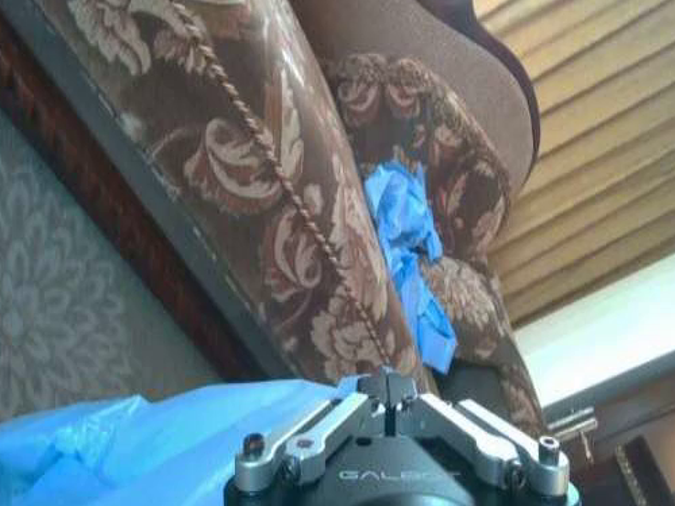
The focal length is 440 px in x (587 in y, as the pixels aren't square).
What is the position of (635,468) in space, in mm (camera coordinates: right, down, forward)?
(442, 240, 622)

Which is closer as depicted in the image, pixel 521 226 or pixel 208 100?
pixel 208 100

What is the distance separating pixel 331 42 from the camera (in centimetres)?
136.6

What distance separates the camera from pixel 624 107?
7.906ft

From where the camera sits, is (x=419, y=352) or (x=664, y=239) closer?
(x=419, y=352)

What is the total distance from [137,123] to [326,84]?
708 millimetres

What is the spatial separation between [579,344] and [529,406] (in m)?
1.394

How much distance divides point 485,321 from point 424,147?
1.527 feet

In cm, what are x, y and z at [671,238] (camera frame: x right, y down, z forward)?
(231.0, -7.7, 286.0)

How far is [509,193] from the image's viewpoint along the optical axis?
168.4 centimetres

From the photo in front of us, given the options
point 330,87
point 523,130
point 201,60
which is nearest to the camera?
point 201,60

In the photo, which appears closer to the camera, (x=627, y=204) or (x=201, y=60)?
(x=201, y=60)

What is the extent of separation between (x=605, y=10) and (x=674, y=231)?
1418mm

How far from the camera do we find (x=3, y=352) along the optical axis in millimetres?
674

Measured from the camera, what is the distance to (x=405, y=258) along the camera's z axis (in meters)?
1.222

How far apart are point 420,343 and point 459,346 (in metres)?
0.186

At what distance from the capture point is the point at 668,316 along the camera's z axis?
223.3 cm

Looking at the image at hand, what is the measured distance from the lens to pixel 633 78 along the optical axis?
91.67 inches

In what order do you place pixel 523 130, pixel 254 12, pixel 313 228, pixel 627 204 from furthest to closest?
pixel 627 204
pixel 523 130
pixel 313 228
pixel 254 12

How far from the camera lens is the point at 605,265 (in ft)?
9.770

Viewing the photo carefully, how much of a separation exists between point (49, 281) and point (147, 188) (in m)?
0.205

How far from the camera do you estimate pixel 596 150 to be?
254.5 centimetres

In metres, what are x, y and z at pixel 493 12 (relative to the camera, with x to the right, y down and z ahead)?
(0.794, -0.915, 2.149)
